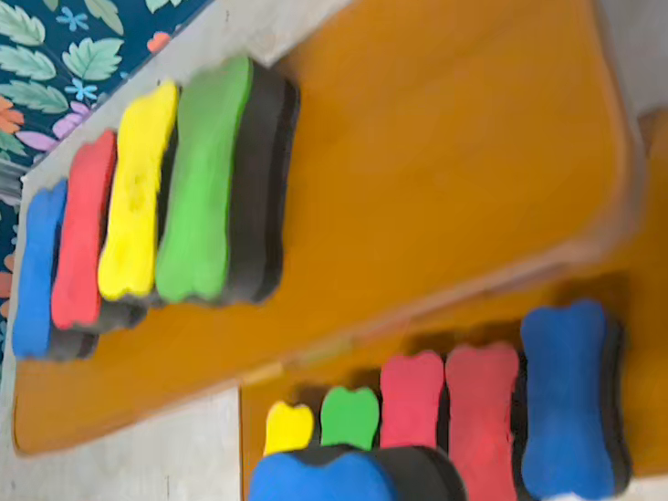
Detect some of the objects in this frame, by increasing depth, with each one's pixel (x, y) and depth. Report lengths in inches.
green eraser: [221, 241]; 6.9 in
yellow eraser: [126, 268]; 8.1 in
red eraser: [77, 299]; 9.0 in
red eraser: [412, 387]; 11.4 in
green eraser: [349, 417]; 12.2 in
yellow eraser: [288, 428]; 13.3 in

